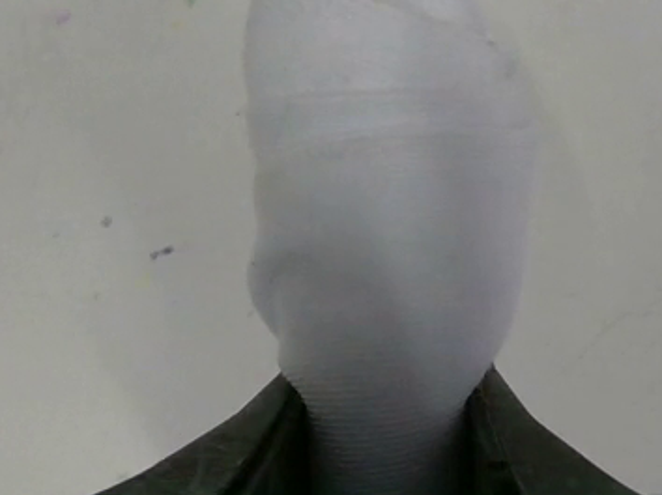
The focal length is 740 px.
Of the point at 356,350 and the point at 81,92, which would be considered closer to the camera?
the point at 356,350

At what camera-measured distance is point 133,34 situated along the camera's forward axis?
0.19 metres

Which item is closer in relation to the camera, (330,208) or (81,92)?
(330,208)

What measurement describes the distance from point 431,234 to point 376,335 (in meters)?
0.02

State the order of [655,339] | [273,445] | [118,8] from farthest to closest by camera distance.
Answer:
[655,339], [118,8], [273,445]

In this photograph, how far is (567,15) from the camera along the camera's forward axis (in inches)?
7.40

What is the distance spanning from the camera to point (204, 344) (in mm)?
216

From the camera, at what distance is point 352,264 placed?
108 mm

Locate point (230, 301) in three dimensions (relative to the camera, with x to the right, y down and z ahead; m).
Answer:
(-0.028, 0.015, 0.212)

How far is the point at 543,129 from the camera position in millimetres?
198

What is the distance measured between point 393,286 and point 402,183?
0.59 inches

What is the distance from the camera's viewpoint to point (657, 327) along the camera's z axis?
0.22 m

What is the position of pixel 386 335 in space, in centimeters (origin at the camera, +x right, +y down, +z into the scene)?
(0.8, 1.3, 10.9)

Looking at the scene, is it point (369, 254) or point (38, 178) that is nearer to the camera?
point (369, 254)

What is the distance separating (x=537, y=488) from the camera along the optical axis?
7.5 centimetres

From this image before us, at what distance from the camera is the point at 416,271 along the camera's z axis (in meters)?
0.11

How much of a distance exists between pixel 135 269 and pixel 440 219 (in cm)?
12.2

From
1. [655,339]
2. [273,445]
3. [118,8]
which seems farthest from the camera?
[655,339]

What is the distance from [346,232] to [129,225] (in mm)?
111

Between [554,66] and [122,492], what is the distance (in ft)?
0.52

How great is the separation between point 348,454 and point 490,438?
1.9 cm

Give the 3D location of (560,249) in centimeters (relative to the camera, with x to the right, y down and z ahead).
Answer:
(6.7, 0.0, 21.0)

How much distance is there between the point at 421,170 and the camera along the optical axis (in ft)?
0.35
